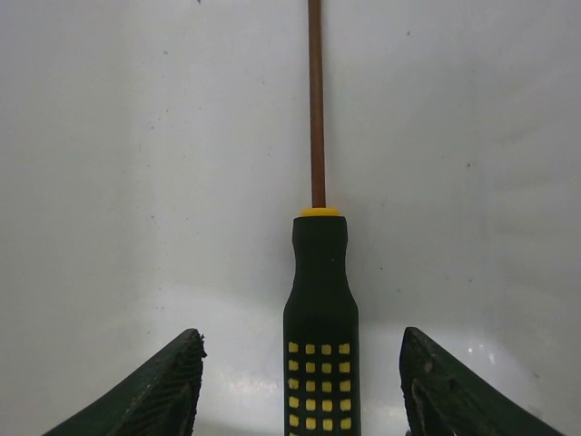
jaw tips to the screwdriver at pixel (321, 312) forward along the approach axis ... 0.016 meters.
sideways offset of the screwdriver at pixel (321, 312) from fingertips ... Right 0.006 meters.
